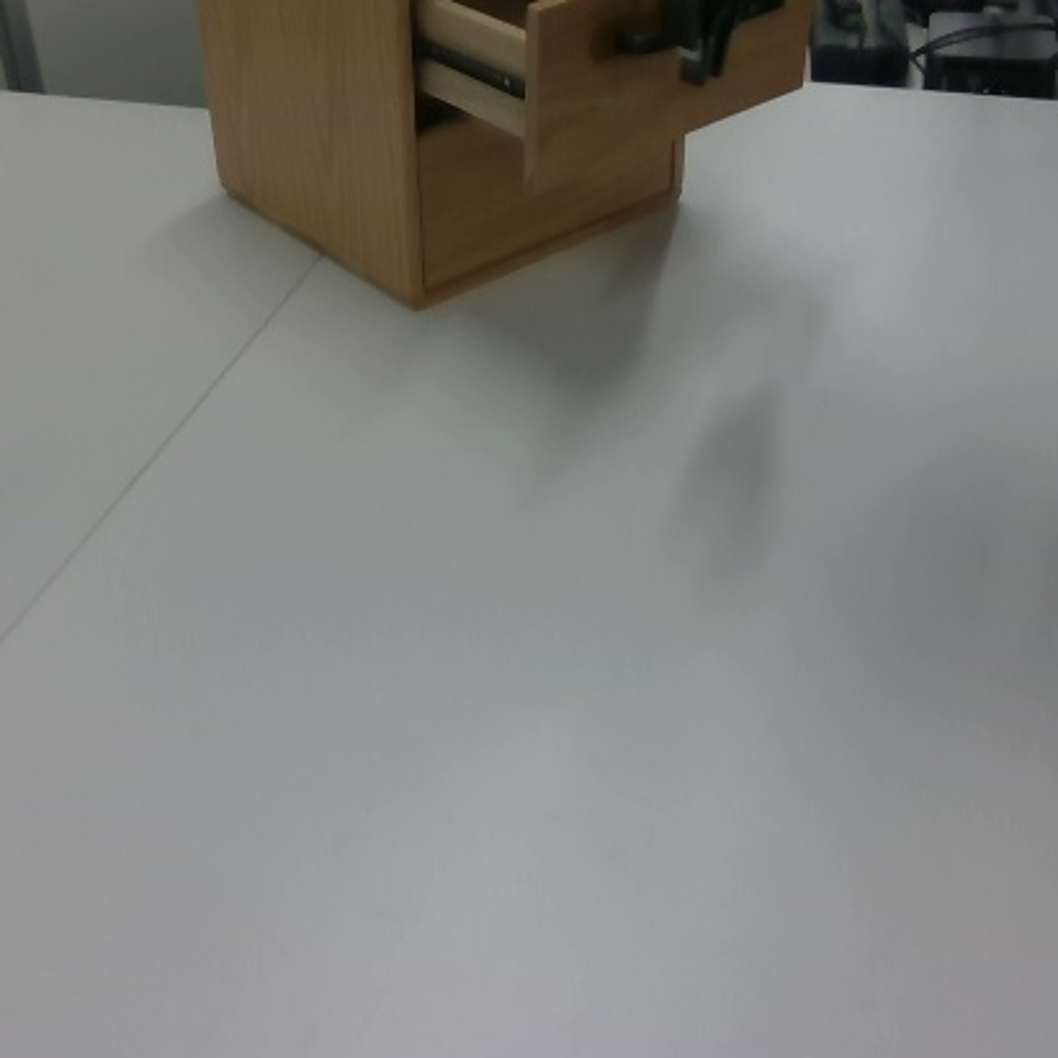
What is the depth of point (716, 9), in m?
1.153
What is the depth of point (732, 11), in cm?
118.6
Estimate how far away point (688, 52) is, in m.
1.190
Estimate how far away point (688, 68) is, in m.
1.197
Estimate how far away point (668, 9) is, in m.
1.142
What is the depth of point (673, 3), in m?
1.132
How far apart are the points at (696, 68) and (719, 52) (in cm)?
3.4
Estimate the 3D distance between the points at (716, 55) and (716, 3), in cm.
6.8
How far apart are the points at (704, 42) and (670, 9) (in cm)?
4.9
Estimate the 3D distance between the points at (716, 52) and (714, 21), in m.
0.050
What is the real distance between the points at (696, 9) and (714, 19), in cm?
3.5
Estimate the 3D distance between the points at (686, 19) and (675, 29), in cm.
2.6
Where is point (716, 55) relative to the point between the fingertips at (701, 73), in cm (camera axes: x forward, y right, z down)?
-0.5, 1.1, -1.3
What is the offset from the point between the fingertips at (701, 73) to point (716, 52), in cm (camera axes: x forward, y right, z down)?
-0.6, 1.1, -1.4
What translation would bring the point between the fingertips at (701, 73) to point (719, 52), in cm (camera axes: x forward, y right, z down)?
-0.8, 1.2, -1.4
